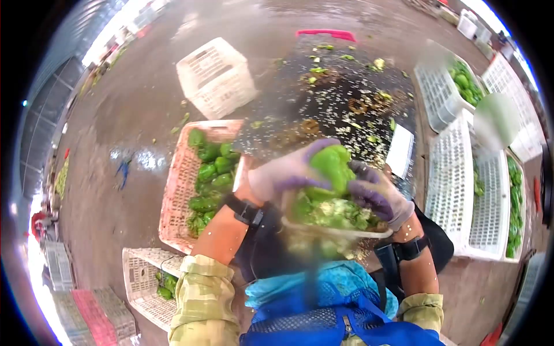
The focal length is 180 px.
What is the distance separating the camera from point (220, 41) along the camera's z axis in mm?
824

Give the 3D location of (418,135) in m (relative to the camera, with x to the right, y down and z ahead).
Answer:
(0.754, -0.273, 0.744)

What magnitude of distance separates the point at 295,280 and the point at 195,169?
69.4 cm

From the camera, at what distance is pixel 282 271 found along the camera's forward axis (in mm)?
488

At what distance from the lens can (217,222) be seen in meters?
0.252

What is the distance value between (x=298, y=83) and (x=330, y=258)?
0.737 metres

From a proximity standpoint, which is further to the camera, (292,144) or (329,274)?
(292,144)

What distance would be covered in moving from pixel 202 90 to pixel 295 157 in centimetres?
75.9

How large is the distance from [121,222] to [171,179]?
2.833 feet

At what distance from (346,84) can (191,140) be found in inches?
27.10

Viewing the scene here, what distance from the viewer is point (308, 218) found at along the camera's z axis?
0.610 meters

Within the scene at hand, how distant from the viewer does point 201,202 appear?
2.459 ft

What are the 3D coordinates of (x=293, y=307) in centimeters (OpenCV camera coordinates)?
(2.1, 25.5, 30.5)

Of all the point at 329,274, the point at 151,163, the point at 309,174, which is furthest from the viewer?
the point at 151,163

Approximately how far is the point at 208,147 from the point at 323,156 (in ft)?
2.084

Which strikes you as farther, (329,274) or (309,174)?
(329,274)

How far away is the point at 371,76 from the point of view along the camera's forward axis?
1.875ft

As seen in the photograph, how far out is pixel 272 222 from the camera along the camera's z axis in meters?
0.317

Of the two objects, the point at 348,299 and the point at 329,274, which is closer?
the point at 348,299

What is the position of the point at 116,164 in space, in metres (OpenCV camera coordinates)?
(-1.416, -0.177, 1.008)

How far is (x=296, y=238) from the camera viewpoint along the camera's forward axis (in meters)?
0.785

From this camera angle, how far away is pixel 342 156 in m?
0.283

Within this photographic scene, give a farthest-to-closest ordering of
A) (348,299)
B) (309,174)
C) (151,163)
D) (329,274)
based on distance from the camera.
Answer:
(151,163) → (329,274) → (348,299) → (309,174)
